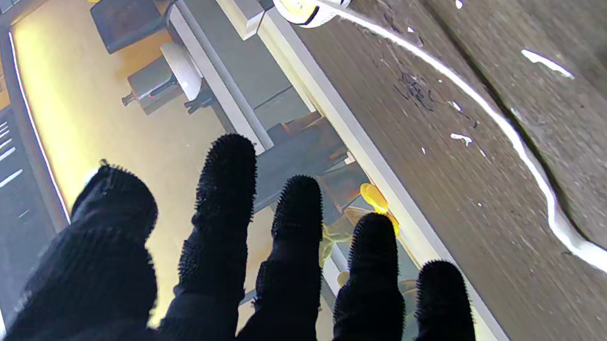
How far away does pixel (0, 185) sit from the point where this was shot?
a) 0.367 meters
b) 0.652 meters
b
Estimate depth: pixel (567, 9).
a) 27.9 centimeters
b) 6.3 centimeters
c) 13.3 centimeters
c
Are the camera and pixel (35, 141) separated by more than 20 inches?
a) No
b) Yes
b
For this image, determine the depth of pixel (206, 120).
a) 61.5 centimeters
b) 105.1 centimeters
a
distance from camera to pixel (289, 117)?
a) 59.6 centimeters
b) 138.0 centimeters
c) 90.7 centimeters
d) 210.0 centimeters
a
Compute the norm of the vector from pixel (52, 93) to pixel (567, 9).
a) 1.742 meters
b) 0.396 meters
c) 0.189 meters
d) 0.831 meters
d
